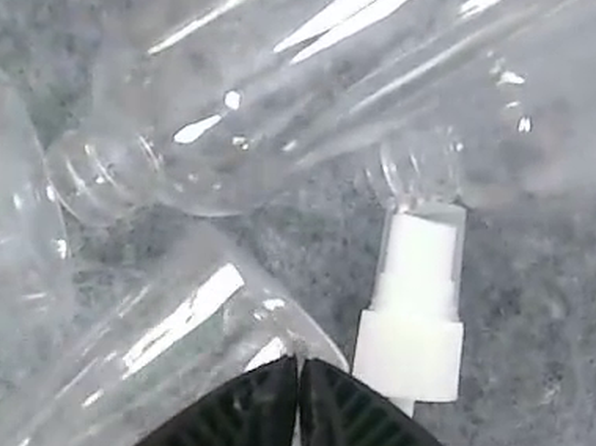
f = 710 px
Can you tell if point (191,329) is more than 28 cm away from the camera? Answer yes or no.
Answer:
No.
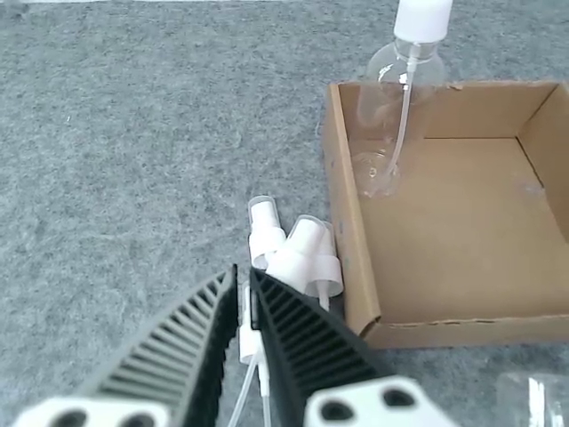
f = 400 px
Can you tell if point (144,176) is more than 60 cm away from the camera? Answer yes or no.
Answer:
No.
